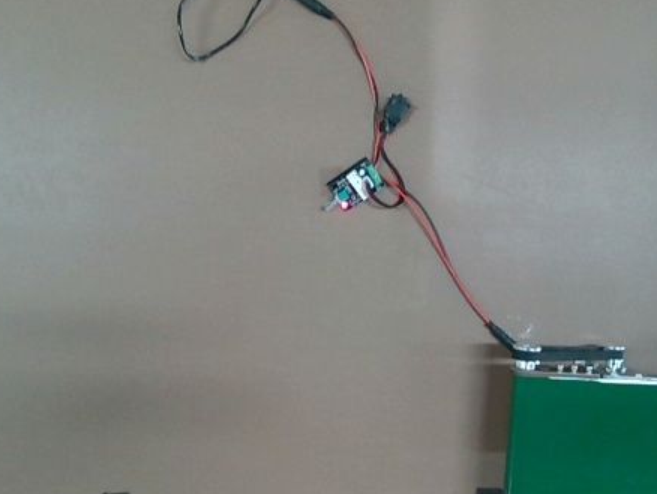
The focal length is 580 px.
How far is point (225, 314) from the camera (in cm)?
60.6
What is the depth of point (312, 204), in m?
0.600
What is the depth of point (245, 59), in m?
0.586
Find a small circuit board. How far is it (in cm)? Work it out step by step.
Position in the image: (357, 180)
Opposite edges: (325, 205), (376, 171)
Size in pixels = √((376 − 325)² + (205 − 171)²) = 61 px
Real size ≈ 6.3 cm
Depth = focal length × real size / size in pixels = 580 × 6.3 / 61 = 59.9 cm
